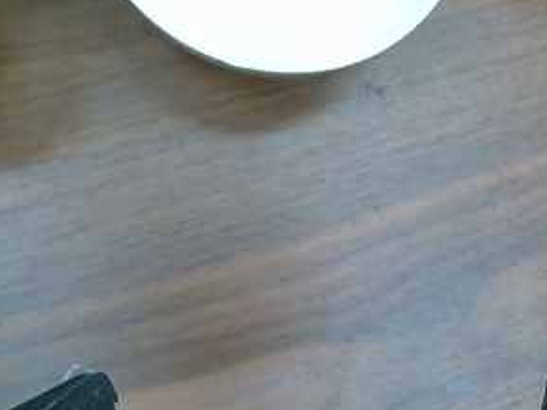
> Estimate how far the surface at [139, 34] lies from the surface at [44, 201] in the physical scene.
a: 114mm
b: 68mm
b
> Let me know the depth of the surface at [44, 201].
a: 119mm
b: 180mm
c: 407mm
d: 270mm
d
> Give me the range from the camera to the surface at [139, 34].
a: 126mm
b: 608mm
c: 277mm
c
> Tell me the distance between the camera and the surface at [40, 59].
a: 131mm
b: 273mm
b
